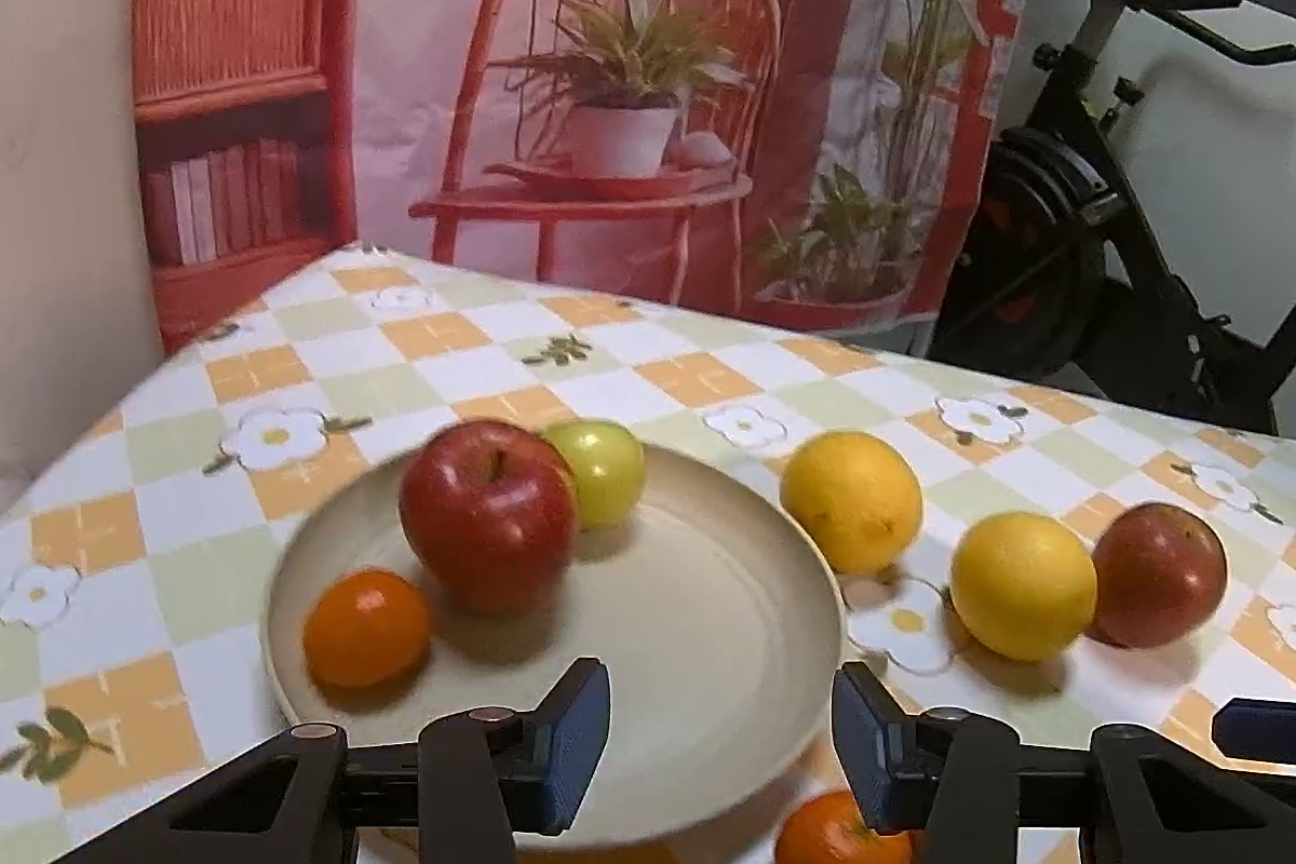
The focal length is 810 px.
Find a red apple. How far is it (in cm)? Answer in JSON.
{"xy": [489, 514], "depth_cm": 24.7}
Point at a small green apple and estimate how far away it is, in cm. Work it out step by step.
Location: (603, 470)
Opposite edges: (583, 418), (626, 522)
Size in pixels = √((626 - 583)² + (522 - 418)²) = 113 px
Physical size ≈ 4.4 cm
Depth = focal length × physical size / size in pixels = 810 × 4.4 / 113 = 31.5 cm
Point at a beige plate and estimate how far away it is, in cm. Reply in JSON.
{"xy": [688, 622], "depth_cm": 29.1}
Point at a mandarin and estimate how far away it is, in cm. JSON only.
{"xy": [366, 631], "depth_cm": 22.7}
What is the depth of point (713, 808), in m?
0.202
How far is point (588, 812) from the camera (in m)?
0.216
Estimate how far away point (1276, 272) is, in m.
1.202
